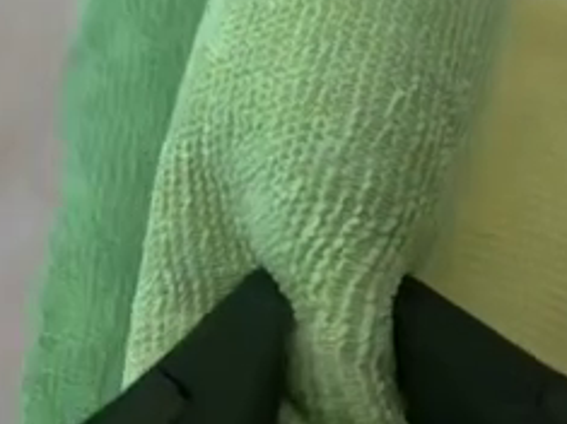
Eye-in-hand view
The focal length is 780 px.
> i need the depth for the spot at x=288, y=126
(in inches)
3.8
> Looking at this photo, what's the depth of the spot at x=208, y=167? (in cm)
10.3
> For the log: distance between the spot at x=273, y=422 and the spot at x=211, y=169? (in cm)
3.7
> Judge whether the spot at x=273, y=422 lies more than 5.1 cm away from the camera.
Yes
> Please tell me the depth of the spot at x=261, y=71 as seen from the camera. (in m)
0.101
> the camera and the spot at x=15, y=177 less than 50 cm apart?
Yes
